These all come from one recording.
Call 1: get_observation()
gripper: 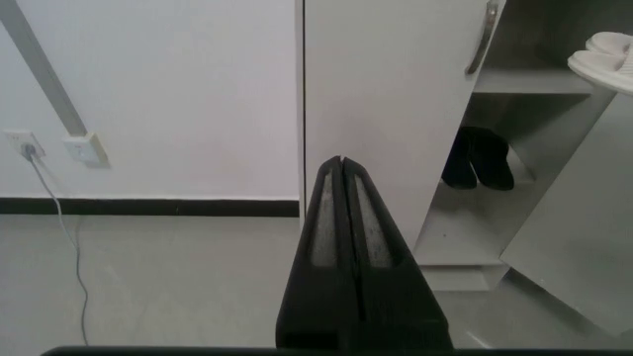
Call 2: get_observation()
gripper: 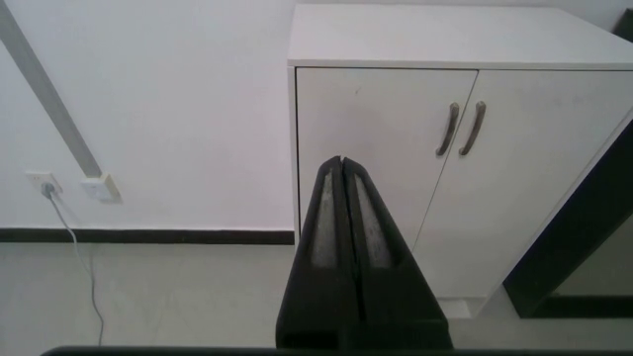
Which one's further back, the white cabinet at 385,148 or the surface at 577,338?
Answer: The surface at 577,338.
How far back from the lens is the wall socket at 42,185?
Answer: 98.6 centimeters.
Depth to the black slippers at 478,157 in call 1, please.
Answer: 76.1 centimeters.
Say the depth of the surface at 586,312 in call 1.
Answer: 71.9 centimeters.
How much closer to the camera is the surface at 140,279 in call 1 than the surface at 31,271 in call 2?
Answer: 15.8 centimeters.
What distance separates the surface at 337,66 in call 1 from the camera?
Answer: 46.2 centimeters.
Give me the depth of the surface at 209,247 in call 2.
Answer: 117.6 centimeters.
